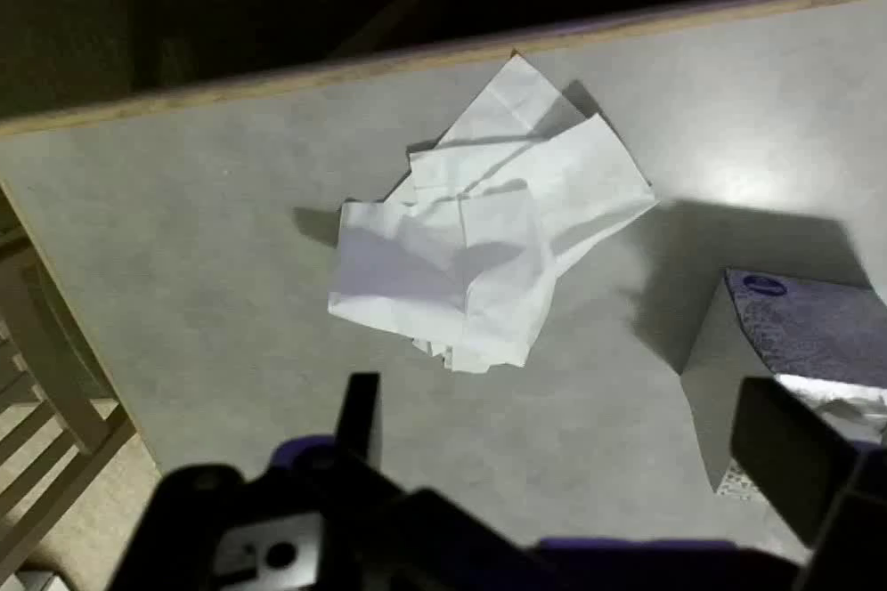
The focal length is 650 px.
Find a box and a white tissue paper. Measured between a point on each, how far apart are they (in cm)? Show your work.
Box: at (810, 332), depth ≈ 43.9 cm
White tissue paper: at (525, 188), depth ≈ 48.2 cm
Offset across the image ≈ 21.4 cm
Depth offset = 48.2 - 43.9 = 4.3 cm
Straight-line distance = √(offset across the image² + depth offset²) = √(21.4² + 4.3²) = 21.8 cm
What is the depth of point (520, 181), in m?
0.481
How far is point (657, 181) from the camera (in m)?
0.475
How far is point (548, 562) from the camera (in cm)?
8.6
